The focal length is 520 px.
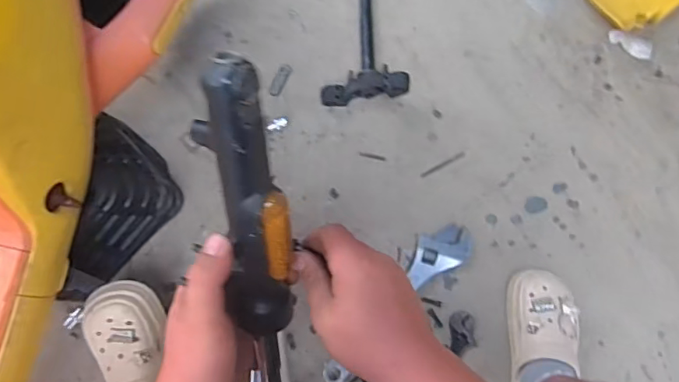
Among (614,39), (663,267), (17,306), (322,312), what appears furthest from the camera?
(614,39)

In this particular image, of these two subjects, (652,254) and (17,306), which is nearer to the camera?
(17,306)

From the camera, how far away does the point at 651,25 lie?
1028mm

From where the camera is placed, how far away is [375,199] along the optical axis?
3.198 feet

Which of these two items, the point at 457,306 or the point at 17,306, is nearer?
the point at 17,306

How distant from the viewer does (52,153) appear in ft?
2.206

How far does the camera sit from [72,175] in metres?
0.722

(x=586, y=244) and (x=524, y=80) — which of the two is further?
(x=524, y=80)

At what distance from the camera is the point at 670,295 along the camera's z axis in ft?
2.855

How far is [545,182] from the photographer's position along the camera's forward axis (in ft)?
3.125

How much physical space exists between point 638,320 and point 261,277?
0.768m

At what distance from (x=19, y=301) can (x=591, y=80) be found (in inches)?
40.09

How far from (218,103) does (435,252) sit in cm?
66.5

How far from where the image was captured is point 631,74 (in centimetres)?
100.4

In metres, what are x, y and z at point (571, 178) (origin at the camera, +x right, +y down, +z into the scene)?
(0.438, -0.022, 0.951)

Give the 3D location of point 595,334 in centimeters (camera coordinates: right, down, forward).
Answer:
(44.7, 25.0, 86.4)

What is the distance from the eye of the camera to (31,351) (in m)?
0.713

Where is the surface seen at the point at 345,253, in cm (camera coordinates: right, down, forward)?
(0.6, 4.7, 37.8)

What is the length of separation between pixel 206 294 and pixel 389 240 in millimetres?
624

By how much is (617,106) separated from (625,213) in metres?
0.213

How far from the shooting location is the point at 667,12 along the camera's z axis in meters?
1.031

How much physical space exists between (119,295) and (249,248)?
48.8cm

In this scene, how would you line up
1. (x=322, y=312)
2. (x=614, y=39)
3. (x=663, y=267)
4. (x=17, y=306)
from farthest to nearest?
(x=614, y=39)
(x=663, y=267)
(x=17, y=306)
(x=322, y=312)
